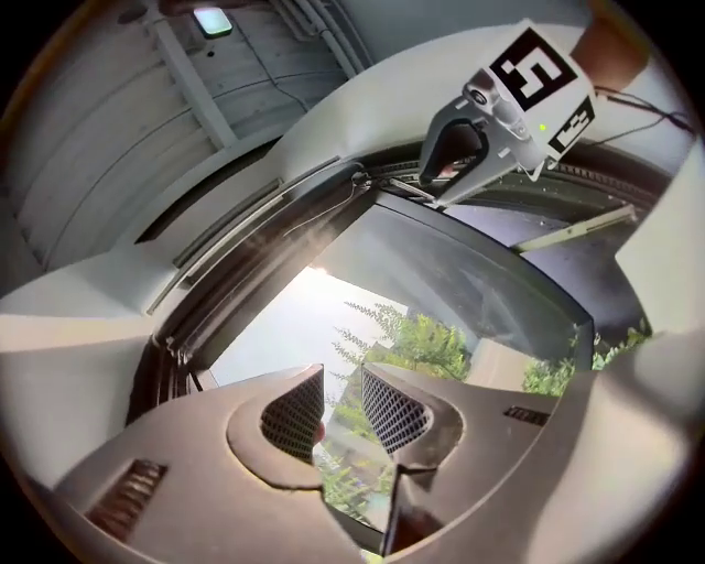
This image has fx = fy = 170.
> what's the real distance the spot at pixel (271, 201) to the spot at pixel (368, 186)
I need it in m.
0.283 meters
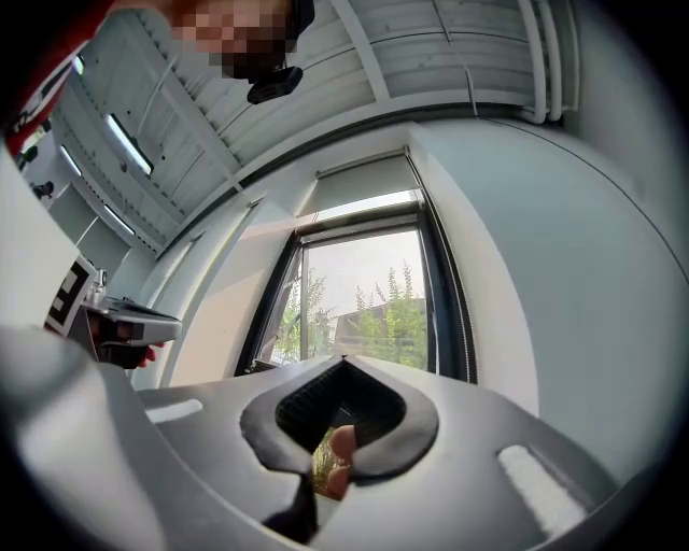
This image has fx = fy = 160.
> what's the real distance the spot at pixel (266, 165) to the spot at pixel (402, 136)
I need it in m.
1.358 meters
